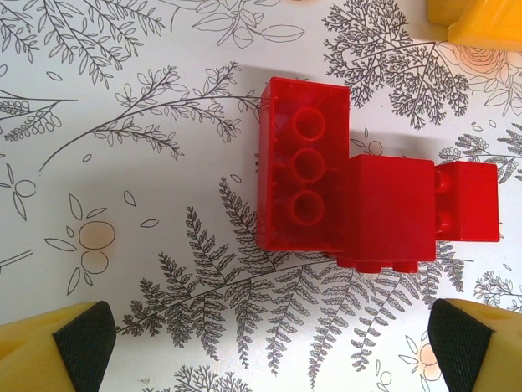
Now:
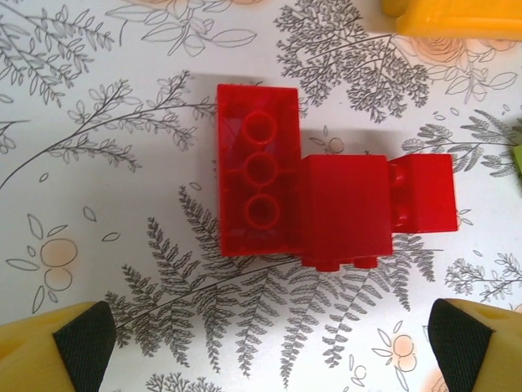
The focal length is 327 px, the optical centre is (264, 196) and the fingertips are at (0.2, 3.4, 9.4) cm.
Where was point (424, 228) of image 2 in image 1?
[466, 236]
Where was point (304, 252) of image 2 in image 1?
[345, 252]
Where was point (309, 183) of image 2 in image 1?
[358, 183]
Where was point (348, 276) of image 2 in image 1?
[379, 280]
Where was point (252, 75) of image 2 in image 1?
[298, 72]
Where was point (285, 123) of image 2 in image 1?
[334, 121]
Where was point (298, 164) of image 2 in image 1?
[345, 163]
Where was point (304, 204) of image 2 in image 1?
[349, 204]
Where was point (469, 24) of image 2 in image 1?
[520, 37]
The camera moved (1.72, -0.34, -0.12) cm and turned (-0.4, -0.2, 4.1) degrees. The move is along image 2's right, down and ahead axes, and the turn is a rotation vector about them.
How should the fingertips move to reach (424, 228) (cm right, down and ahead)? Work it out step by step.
In image 1: (466, 236)
Lens distortion: small
Without the rotation = (466, 236) rotated by (0.4, 0.2, -4.1) degrees = (470, 219)
Disparity in x = 470 - 424 = 46 px
Pixels from centre = 470 - 264 = 206 px
Depth = (focal length · move right - pixels from centre · move ahead) / disparity = (327 · 1.72 - 206 · (-0.12)) / 46 = (562.44 - (-24.72)) / 46 = 587.16 / 46 = 12.8 cm
Right of the camera = (x - centre x) · depth / focal length = (424 - 264) · 12.8 / 327 = 6.3 cm
Down from the camera = (y - centre y) · depth / focal length = (228 - 196) · 12.8 / 327 = 1.3 cm
Offset = (right, down, depth) - fingertips = (6.3, 1.3, 12.8) - (0.2, 3.4, 9.4) = (6.1, -2.1, 3.4) cm
If I closed now, would that point be between the fingertips? no
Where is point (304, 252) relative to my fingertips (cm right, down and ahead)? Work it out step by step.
In image 1: (345, 252)
Lens distortion: small
Without the rotation = (345, 252) rotated by (0.4, 0.2, -4.1) degrees = (350, 244)
Disparity in x = 350 - 304 = 46 px
Pixels from centre = 350 - 264 = 86 px
Depth = (focal length · move right - pixels from centre · move ahead) / disparity = (327 · 1.72 - 86 · (-0.12)) / 46 = (562.44 - (-10.32)) / 46 = 572.76 / 46 = 12.5 cm
Right of the camera = (x - centre x) · depth / focal length = (304 - 264) · 12.5 / 327 = 1.5 cm
Down from the camera = (y - centre y) · depth / focal length = (252 - 196) · 12.5 / 327 = 2.1 cm
Offset = (right, down, depth) - fingertips = (1.5, 2.1, 12.5) - (0.2, 3.4, 9.4) = (1.3, -1.3, 3.1) cm
If I closed now, would that point be between the fingertips? no
